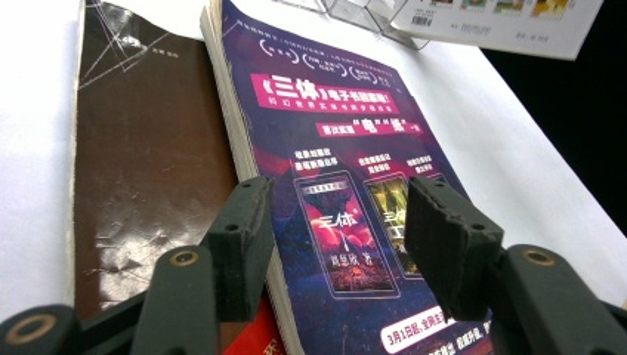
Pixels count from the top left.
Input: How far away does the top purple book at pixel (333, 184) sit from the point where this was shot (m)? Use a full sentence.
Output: The top purple book at pixel (333, 184) sits 0.170 m from the camera.
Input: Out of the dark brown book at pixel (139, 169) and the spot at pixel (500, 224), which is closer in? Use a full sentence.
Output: In the comparison between the dark brown book at pixel (139, 169) and the spot at pixel (500, 224), the closer to the camera is the dark brown book at pixel (139, 169).
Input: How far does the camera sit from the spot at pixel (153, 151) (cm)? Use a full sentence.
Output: Measured from the camera, the spot at pixel (153, 151) is 14.5 cm away.
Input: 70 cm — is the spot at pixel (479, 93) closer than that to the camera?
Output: Yes.
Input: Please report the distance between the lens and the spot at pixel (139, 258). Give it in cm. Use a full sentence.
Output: The spot at pixel (139, 258) has a depth from the camera of 12.0 cm.
